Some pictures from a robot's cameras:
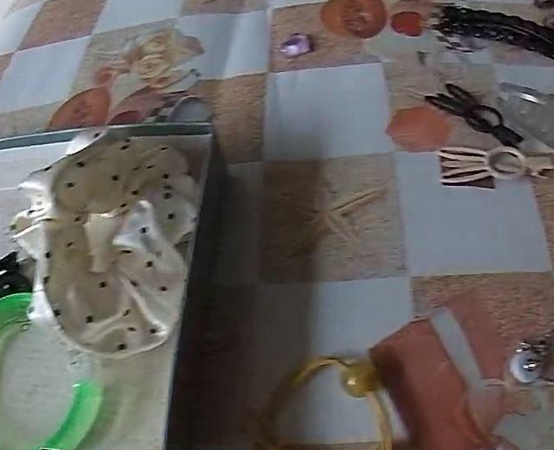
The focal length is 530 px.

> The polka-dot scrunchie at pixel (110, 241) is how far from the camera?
Roughly 19.9 cm.
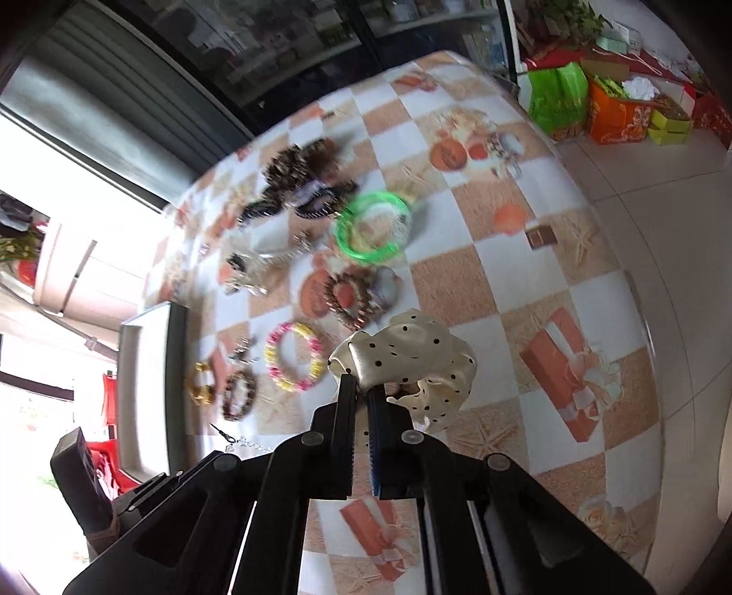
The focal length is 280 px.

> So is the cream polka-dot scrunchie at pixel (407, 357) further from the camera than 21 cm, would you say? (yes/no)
no
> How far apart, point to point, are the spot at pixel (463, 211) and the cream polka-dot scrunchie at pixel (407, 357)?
Close to 17.5 cm.
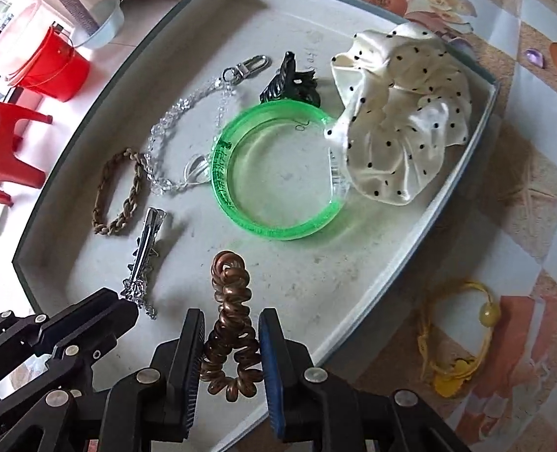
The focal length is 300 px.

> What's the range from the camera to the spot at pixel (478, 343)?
Around 13.0 cm.
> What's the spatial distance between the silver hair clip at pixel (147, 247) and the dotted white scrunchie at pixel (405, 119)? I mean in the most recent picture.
Approximately 16.0 cm.
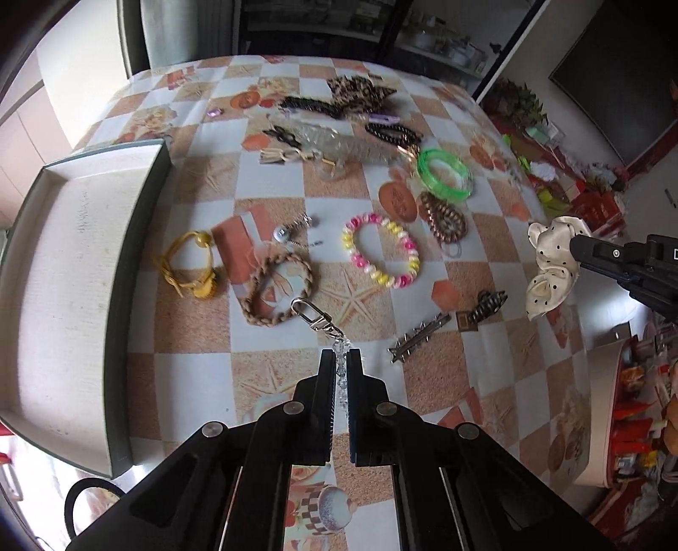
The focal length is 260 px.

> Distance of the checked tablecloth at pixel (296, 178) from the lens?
Approximately 23.1 cm.
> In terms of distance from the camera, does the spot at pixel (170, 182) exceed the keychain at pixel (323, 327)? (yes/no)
yes
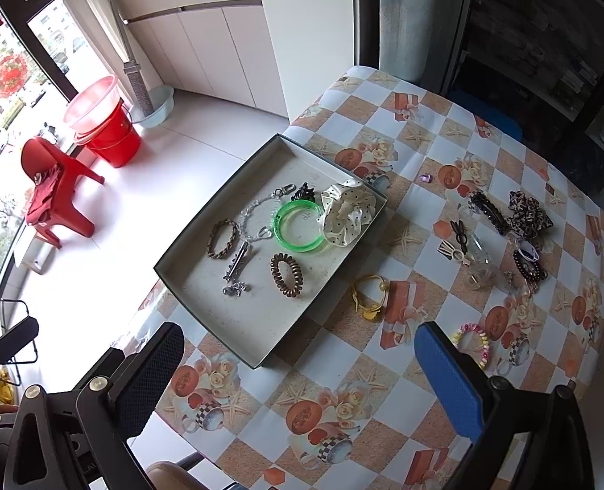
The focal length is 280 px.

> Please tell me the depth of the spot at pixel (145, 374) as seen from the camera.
About 7.6 cm.
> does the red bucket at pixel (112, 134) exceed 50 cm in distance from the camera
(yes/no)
yes
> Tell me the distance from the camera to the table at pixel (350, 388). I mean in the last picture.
31.3 cm from the camera.
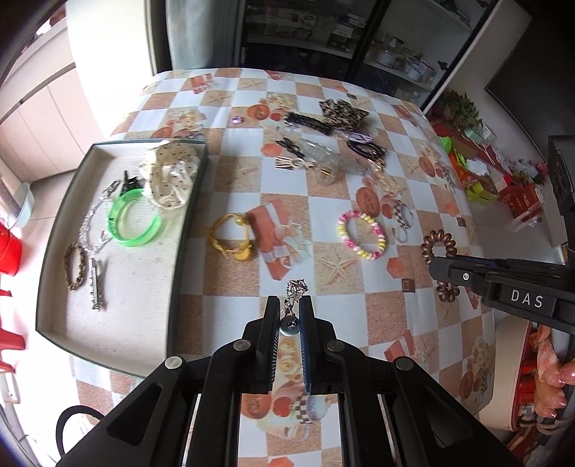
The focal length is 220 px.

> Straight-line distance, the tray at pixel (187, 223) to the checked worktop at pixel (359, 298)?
I get 22.1 cm.
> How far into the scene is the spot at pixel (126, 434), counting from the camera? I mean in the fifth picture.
Somewhere near 6.0 cm.
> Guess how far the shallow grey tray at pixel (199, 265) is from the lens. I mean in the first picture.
That's 19.7 cm.
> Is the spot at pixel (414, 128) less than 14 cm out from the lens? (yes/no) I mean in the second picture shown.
no
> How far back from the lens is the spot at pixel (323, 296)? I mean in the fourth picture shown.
Roughly 19.9 cm from the viewpoint.
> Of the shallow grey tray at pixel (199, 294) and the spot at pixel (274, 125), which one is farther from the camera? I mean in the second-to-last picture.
That's the spot at pixel (274, 125).
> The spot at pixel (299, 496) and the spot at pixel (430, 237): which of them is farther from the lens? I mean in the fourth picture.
I think the spot at pixel (430, 237).
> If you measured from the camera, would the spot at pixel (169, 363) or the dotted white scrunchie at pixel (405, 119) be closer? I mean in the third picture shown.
I'd say the spot at pixel (169, 363).
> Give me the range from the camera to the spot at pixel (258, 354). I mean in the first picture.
Roughly 20.1 cm from the viewpoint.
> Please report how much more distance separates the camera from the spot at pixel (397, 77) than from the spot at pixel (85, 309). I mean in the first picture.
Looks like 8.7 cm.
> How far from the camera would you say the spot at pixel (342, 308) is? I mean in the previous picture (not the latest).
Looks like 35.2 cm.
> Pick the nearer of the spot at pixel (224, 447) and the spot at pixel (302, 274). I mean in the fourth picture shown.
Going with the spot at pixel (224, 447).
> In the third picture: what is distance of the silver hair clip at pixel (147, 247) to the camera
Somewhere near 17.2 cm.
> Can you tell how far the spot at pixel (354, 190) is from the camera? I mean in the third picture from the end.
It's roughly 24.1 cm from the lens.
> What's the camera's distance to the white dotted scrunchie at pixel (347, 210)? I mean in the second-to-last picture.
That's 36.1 cm.
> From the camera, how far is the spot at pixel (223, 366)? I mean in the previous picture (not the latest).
Depth: 34.1 cm.
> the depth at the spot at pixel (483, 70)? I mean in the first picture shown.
It's about 27.0 cm away.
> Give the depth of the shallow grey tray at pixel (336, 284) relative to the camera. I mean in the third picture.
The shallow grey tray at pixel (336, 284) sits about 15.3 cm away.
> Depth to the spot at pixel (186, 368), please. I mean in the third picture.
7.6 cm.
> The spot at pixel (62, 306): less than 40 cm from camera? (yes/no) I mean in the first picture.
yes
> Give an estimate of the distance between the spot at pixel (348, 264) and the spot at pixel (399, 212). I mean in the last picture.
Straight line: 13.4 cm.
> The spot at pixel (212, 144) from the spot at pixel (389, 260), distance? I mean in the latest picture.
Close to 30.8 cm.
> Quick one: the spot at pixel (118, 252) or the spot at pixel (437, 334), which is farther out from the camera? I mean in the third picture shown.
The spot at pixel (118, 252) is further.
